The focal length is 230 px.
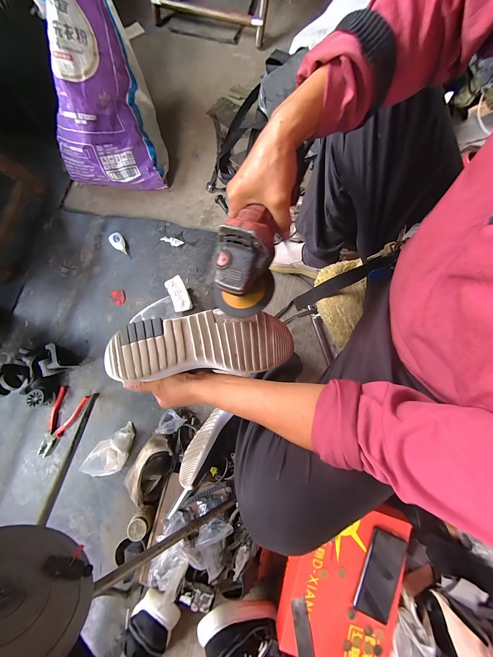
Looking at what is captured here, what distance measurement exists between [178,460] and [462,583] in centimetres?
63.9

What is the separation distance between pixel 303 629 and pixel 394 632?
0.183 meters

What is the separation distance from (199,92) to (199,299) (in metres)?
0.980

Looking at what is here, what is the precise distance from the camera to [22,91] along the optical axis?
0.642m

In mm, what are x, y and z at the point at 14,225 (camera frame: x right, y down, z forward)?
(-731, -326, 732)

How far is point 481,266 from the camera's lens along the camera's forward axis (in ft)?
0.613

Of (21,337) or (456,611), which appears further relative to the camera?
(21,337)

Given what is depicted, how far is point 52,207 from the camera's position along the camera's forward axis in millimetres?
796

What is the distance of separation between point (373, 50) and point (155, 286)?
0.698 m

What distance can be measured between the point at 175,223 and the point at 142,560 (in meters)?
0.857

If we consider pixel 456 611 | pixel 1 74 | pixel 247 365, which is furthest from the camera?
pixel 1 74

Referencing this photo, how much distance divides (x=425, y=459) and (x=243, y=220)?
304 millimetres

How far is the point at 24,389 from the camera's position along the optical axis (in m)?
0.623

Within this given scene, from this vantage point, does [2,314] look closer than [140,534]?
No

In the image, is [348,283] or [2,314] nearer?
[348,283]

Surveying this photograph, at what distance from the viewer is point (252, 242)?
287 mm

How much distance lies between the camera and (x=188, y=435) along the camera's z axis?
2.056 ft

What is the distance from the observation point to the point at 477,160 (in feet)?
0.750

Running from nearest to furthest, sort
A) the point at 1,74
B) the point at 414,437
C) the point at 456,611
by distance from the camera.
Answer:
the point at 414,437 → the point at 456,611 → the point at 1,74

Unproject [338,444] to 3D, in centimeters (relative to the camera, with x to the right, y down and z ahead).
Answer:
(9.7, 12.3, 24.4)

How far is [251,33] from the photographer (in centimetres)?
90.5

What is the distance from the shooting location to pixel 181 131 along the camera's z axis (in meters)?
0.853

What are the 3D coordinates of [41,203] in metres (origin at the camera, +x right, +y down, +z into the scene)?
(-0.680, -0.417, 0.772)
